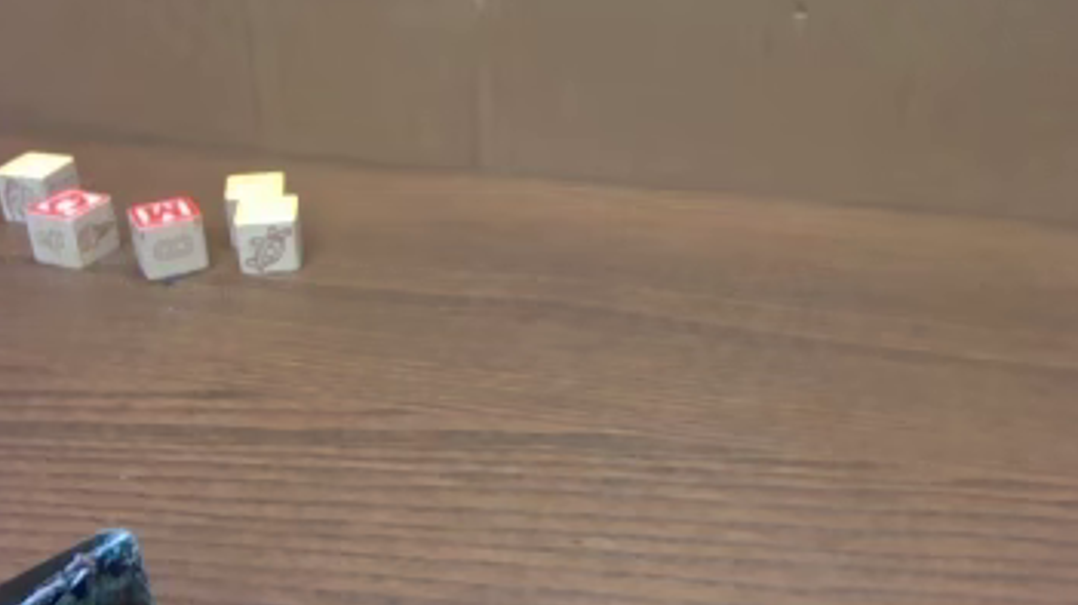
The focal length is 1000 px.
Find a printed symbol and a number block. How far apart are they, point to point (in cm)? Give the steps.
Printed symbol: pixel (262, 253), depth ≈ 51.2 cm
Number block: pixel (72, 216), depth ≈ 50.3 cm
Difference across the image ≈ 9.6 cm
Depth difference = 51.2 - 50.3 = 0.9 cm
Straight-line distance = √(difference across the image² + depth difference²) = √(9.6² + 0.9²) = 9.6 cm
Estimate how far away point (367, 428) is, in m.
0.404
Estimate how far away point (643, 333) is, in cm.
47.9
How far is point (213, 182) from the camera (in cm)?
61.5
